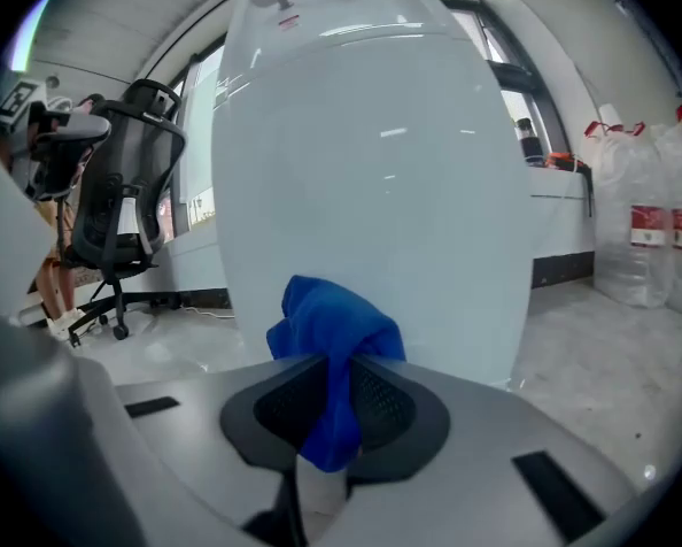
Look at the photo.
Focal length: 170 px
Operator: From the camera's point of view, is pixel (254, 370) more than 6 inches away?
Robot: No
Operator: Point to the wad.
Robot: (333, 324)
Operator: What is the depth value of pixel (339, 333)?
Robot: 4.1 inches
